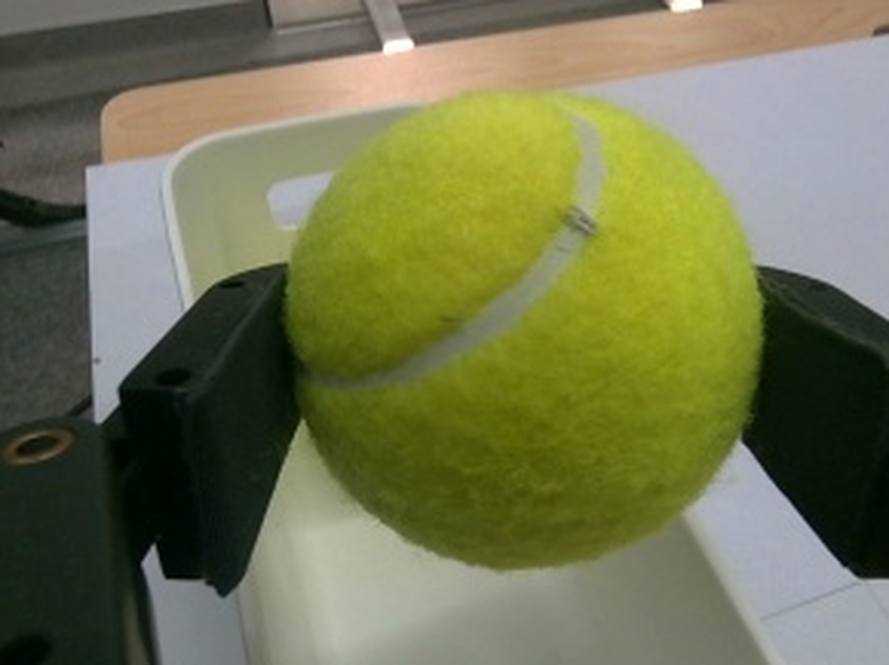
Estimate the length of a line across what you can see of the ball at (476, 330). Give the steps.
Physical size: about 6.6 cm
Endpoints: (289, 330), (761, 330)
Size in the image = 761 - 289 = 472 px
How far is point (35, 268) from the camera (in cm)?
117.8
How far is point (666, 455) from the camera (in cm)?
8.3
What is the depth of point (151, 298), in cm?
28.9
